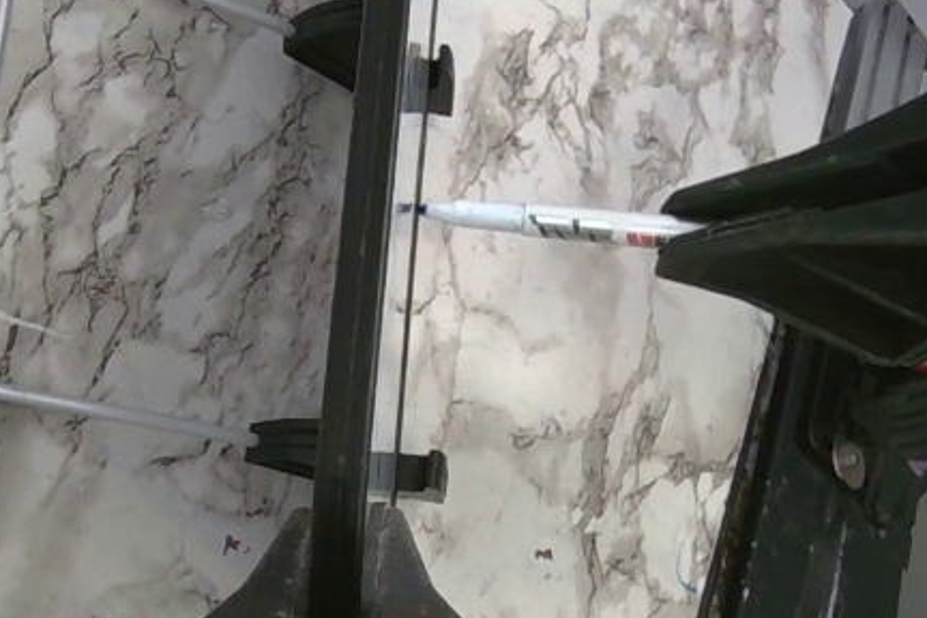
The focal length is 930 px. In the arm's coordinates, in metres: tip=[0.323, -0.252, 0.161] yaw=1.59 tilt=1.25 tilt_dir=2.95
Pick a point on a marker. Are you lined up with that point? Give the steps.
Marker: at (533, 219)
Going straight down, the gripper lands at: (85, 612)
Gap right in the image ≈ 0.095 m
Gap up in the image ≈ 0.112 m
Image right, in the arm's axes = (cos(yaw), sin(yaw)) = (cos(1.59), sin(1.59)) = (-0.019, 1.000)
Image up, in the arm's axes = (-sin(yaw), cos(yaw)) = (-1.000, -0.019)
Move = gap right × image right + gap up × image up = 0.095 × (-0.019, 1.000) + 0.112 × (-1.000, -0.019) = (-0.114, 0.093) m
Goal = tip + move = (0.323, -0.252) + (-0.114, 0.093) = (0.209, -0.159) m
Length of the move = √((-0.114)² + 0.093²) = 0.147 m
Lined up (within 0.02 m)? 0.147 ≥ 0.02, so no
